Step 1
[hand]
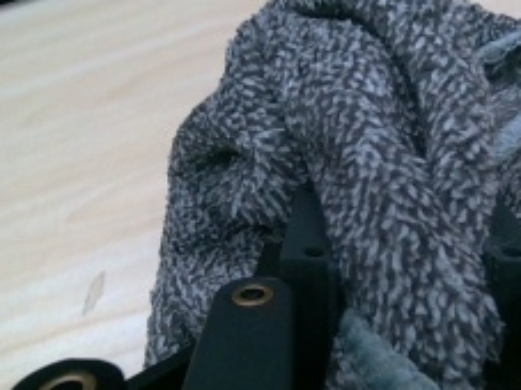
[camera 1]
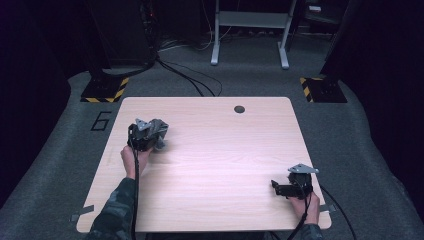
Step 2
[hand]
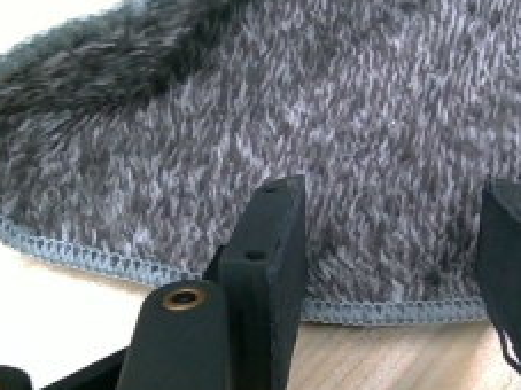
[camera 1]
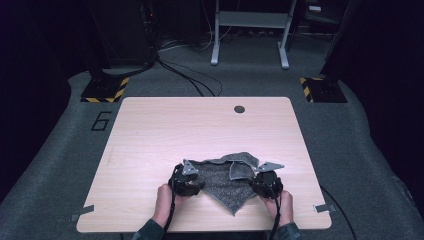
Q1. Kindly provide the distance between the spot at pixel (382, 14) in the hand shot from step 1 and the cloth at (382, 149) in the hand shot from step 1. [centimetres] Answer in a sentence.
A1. That's roughly 3 cm.

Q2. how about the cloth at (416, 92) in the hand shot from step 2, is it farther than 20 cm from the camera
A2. no

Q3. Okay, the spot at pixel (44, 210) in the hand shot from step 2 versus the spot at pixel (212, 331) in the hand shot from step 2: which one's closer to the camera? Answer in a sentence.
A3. The nearer one is the spot at pixel (212, 331) in the hand shot from step 2.

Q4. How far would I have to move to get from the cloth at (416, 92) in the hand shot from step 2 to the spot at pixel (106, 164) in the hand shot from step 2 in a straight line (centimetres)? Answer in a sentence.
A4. I'd say 7 cm.

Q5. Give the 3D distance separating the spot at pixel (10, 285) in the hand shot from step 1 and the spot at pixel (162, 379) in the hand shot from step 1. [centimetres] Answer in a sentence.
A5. They're about 16 cm apart.

